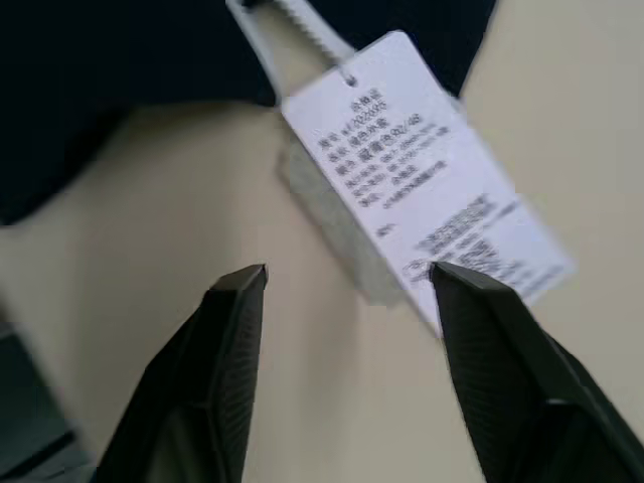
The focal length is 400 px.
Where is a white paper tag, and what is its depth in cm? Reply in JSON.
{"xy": [400, 156], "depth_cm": 15.0}
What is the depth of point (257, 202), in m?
0.15
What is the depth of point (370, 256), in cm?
14.9
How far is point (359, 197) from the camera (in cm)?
14.9
